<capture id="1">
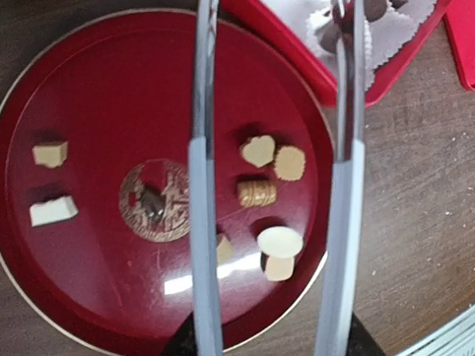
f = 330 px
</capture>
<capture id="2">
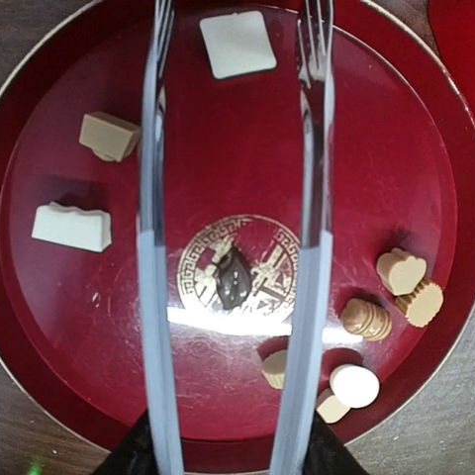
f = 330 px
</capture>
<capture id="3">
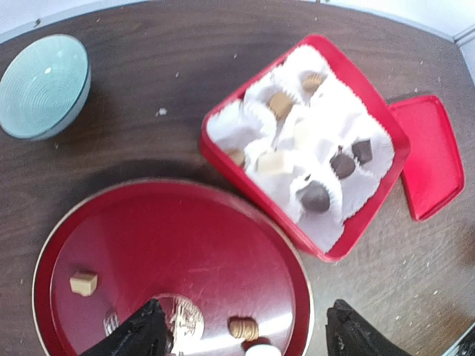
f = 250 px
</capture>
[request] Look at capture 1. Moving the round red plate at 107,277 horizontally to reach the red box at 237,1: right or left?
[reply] right
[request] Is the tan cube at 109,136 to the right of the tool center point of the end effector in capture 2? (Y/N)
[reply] N
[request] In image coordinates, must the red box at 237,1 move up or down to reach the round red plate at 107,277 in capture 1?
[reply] down
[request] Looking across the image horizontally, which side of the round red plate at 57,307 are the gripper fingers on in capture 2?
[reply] right
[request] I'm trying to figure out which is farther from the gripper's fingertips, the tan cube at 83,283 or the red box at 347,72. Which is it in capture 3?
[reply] the red box
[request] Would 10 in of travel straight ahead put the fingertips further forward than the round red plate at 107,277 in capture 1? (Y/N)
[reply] Y
